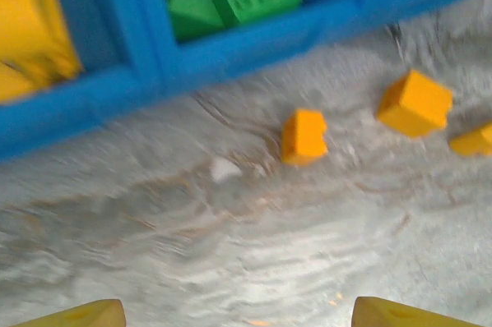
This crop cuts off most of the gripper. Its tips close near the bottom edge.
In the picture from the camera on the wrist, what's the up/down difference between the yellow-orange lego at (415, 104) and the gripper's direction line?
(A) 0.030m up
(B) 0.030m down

A

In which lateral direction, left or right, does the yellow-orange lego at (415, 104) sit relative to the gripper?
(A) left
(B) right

B

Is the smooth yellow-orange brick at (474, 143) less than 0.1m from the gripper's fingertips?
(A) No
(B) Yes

A

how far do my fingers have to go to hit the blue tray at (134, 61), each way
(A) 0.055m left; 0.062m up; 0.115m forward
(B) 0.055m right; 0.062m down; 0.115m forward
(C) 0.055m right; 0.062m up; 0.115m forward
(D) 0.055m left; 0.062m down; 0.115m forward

A

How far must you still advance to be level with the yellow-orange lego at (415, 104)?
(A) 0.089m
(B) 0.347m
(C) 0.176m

C

